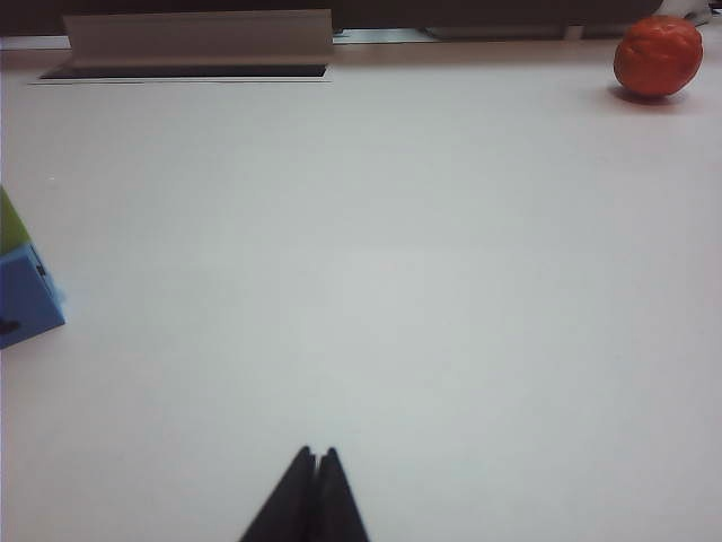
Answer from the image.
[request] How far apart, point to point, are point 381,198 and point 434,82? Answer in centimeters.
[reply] 26.0 centimeters
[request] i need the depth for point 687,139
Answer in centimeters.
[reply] 45.1 centimeters
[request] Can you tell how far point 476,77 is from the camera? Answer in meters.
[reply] 0.598 meters
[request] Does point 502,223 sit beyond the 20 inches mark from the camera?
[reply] no
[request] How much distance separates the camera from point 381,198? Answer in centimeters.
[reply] 39.5 centimeters
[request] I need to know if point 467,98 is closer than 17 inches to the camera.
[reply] no
